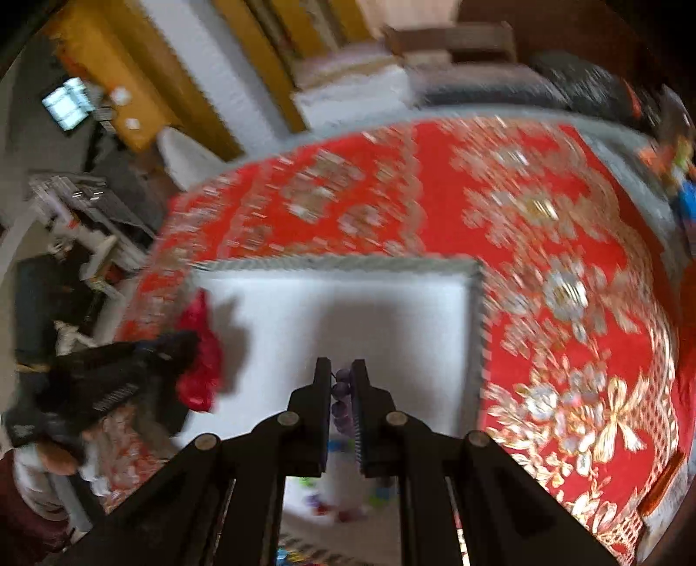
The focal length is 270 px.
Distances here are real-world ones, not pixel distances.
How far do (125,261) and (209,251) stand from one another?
275.2 cm

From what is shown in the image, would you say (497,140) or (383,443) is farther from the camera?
(497,140)

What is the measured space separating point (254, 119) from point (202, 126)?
0.246 metres

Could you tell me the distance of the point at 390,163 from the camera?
32.4cm

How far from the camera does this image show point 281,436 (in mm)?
71

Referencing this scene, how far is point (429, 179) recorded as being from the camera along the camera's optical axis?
28.4 cm

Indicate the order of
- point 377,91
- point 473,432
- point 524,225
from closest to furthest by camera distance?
1. point 473,432
2. point 524,225
3. point 377,91

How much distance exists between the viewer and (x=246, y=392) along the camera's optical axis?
226 millimetres

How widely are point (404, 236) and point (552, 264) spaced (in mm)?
150

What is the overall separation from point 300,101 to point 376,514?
68.9cm

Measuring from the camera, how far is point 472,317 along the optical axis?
183 mm

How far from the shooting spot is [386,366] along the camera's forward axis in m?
0.195

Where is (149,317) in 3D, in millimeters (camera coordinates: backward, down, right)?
(-366, 32, -312)

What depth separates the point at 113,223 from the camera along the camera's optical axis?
5.425 feet

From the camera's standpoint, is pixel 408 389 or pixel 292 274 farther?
pixel 292 274

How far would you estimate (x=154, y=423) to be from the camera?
0.779ft

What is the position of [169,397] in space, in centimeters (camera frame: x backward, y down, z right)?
(-22.5, 10.4, -17.4)
